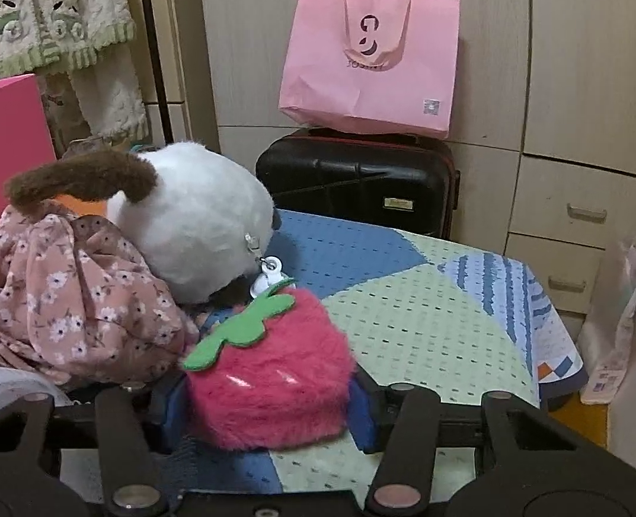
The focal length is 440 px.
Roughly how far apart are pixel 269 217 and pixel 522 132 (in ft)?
2.583

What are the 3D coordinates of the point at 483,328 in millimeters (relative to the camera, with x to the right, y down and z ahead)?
(78, 32, 194)

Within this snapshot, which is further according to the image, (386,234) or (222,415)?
(386,234)

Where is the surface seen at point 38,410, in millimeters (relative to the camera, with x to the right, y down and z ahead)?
(-58, 32, 75)

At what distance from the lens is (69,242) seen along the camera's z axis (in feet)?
0.416

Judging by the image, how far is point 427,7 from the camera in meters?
0.668

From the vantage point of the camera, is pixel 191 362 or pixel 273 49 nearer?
pixel 191 362

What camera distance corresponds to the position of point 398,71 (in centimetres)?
70.4

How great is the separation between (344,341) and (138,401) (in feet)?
0.209

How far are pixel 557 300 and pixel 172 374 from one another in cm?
107.1

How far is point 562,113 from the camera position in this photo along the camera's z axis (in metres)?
0.756

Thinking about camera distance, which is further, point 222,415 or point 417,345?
point 417,345

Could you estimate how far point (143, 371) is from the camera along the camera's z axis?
0.135 meters

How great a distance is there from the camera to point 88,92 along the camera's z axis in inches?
41.42

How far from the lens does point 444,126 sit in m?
0.688

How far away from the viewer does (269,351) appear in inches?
4.93

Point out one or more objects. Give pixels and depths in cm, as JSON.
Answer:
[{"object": "pink tote bag", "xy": [367, 65], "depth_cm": 71.9}, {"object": "pink strawberry plush", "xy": [273, 380], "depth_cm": 12.0}, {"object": "black suitcase", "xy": [355, 184], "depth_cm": 73.7}, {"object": "table", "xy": [421, 315], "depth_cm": 20.1}]

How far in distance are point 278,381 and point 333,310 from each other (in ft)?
0.285
